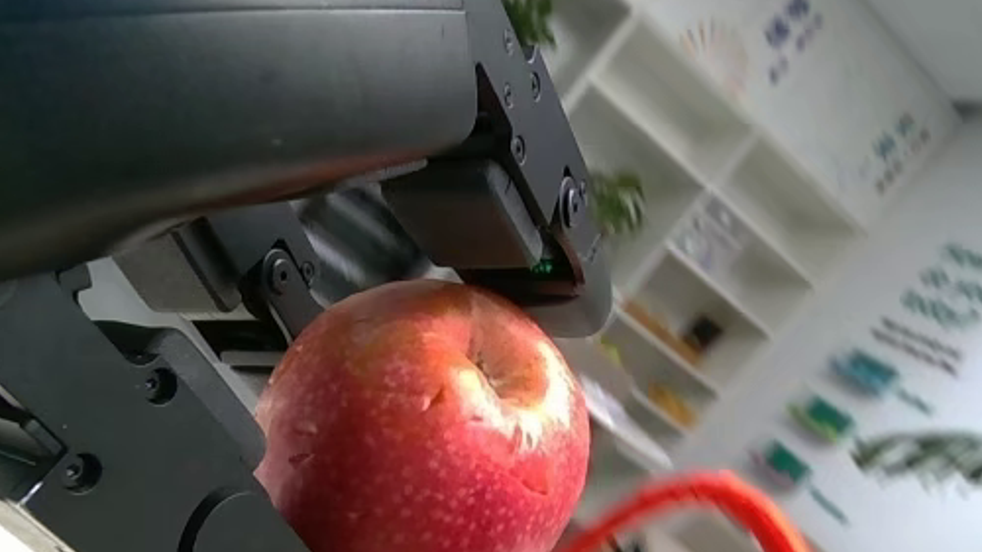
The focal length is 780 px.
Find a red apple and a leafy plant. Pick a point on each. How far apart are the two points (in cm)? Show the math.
Red apple: pixel (423, 413), depth ~ 11.9 cm
Leafy plant: pixel (613, 191), depth ~ 375.0 cm
Difference in the image plane ~ 101.9 cm
Depth difference = 375.0 - 11.9 = 363.1 cm
Distance = sqrt(difference in the image plane**2 + depth difference**2) = sqrt(101.9**2 + 363.1**2) = 377.1 cm
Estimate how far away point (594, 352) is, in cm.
366.9
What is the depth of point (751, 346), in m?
3.883
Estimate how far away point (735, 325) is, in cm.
398.3
